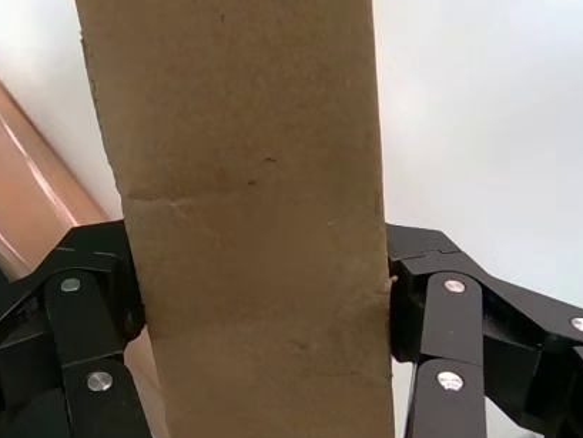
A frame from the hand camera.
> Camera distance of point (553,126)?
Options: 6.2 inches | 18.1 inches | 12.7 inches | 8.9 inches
18.1 inches
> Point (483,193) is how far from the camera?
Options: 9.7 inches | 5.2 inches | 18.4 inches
18.4 inches
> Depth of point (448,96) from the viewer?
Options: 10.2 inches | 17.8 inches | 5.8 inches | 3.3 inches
17.8 inches
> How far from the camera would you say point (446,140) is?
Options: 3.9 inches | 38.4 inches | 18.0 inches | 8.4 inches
18.0 inches
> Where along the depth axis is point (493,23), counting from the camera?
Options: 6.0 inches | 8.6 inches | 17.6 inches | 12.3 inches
17.6 inches
